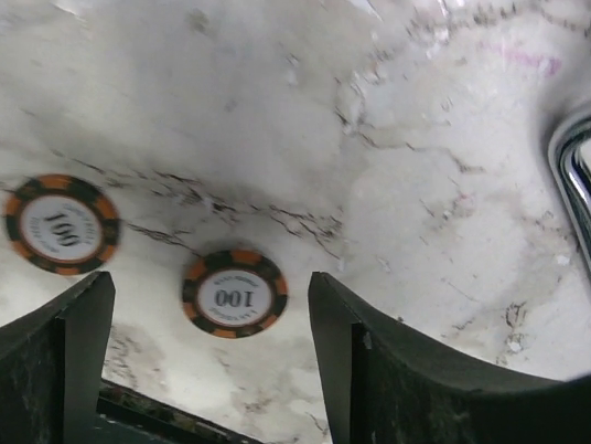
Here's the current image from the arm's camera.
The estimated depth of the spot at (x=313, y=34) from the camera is 13.7 cm.
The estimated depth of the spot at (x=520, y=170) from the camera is 17.0 cm.
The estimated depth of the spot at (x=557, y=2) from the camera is 14.2 cm.
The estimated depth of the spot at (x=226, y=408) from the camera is 21.8 cm.
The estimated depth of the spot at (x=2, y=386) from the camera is 7.0 cm.
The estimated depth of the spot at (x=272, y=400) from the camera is 21.9 cm.
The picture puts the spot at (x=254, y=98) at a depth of 14.4 cm.
